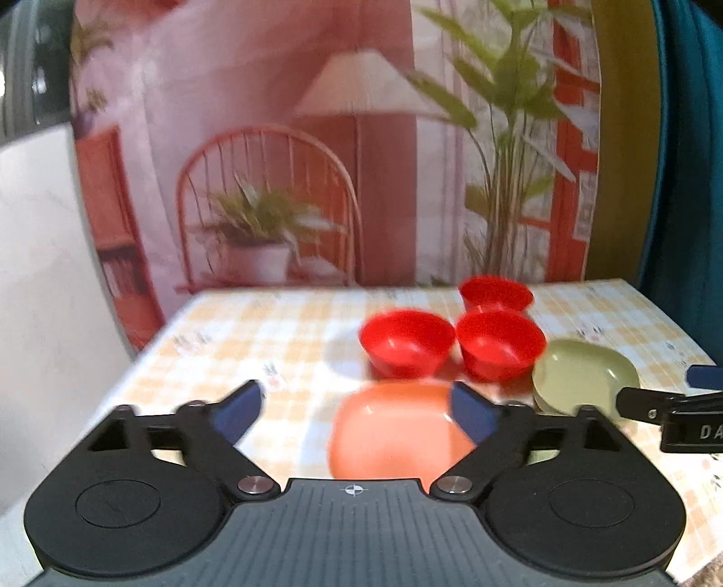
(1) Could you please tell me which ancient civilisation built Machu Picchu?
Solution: The Inca
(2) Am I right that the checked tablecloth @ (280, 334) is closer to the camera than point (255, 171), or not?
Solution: Yes.
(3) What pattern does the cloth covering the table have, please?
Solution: Checks with small floral motifs
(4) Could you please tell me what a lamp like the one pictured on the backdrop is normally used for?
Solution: Lighting a room
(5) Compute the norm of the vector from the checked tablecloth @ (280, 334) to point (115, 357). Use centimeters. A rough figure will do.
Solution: 84 centimetres.
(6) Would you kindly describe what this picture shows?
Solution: A robot's gripper is in front of a table set with red, orange and green bowls, with a printed backdrop of a chair, a lamp and plants behind it.
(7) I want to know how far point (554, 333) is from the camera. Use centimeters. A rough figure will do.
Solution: 46 centimetres.
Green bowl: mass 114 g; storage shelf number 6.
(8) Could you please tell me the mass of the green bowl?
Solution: 114 g
